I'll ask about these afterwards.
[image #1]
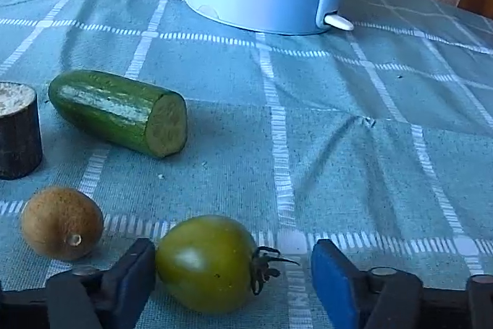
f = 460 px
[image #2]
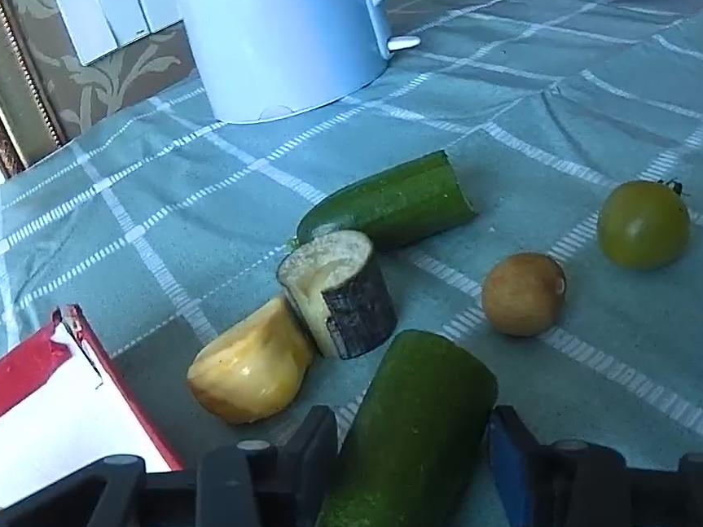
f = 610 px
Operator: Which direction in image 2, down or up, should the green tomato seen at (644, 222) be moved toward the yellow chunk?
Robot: down
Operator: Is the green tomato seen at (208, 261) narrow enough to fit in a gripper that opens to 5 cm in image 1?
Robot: yep
